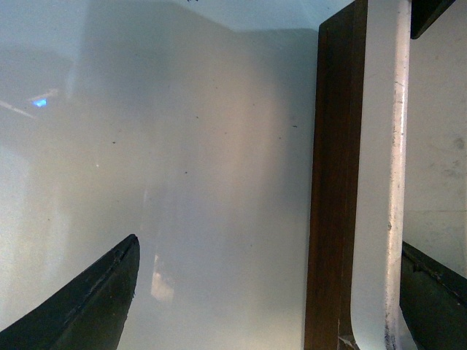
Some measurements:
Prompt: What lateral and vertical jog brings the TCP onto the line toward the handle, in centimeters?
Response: right by 3.6 centimetres / up by 2.5 centimetres

